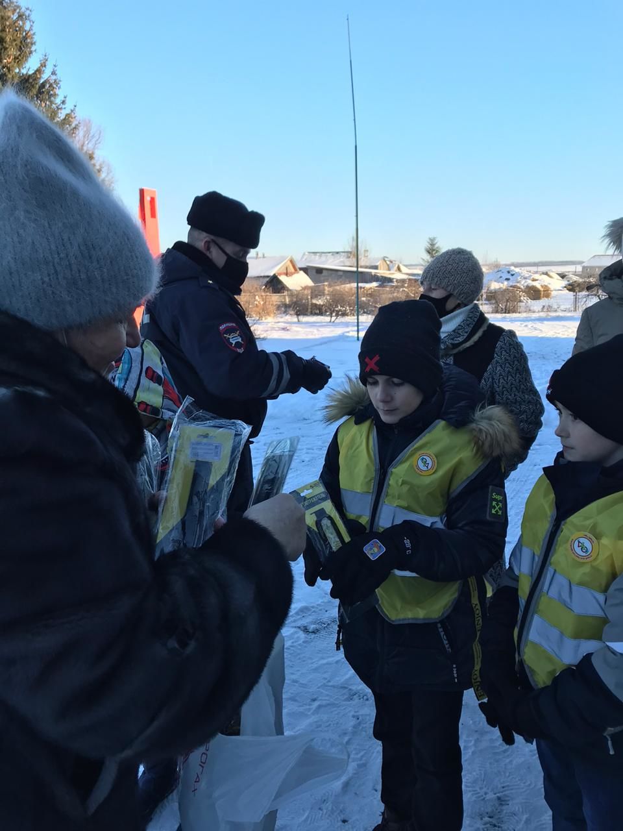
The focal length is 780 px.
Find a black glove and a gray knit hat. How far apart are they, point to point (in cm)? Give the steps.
Black glove: pixel (509, 697), depth ≈ 168.4 cm
Gray knit hat: pixel (455, 274), depth ≈ 261.1 cm
Gap in the image plane ≈ 108.5 cm
Depth gap = 261.1 - 168.4 = 92.7 cm
Distance = sqrt(gap in the image plane^2 + depth gap^2) = sqrt(108.5^2 + 92.7^2) = 142.7 cm
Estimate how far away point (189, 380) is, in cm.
269.9
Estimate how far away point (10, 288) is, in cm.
119.1
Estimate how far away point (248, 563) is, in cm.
125.2
